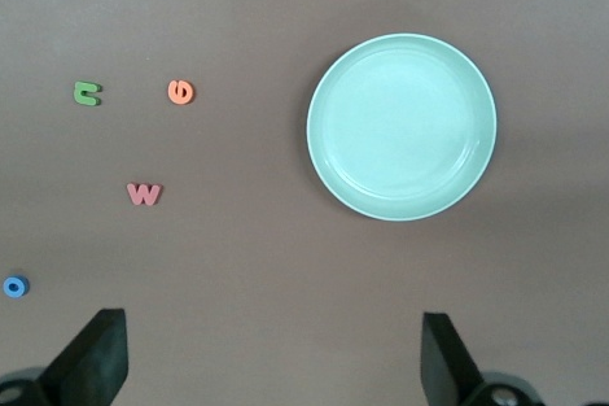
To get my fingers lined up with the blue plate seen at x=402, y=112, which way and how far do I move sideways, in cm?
11.1cm to the right.
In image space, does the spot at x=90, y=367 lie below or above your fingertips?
Below.
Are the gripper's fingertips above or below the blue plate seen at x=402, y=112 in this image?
Below.
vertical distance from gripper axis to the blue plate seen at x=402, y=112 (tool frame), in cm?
4.7cm up.
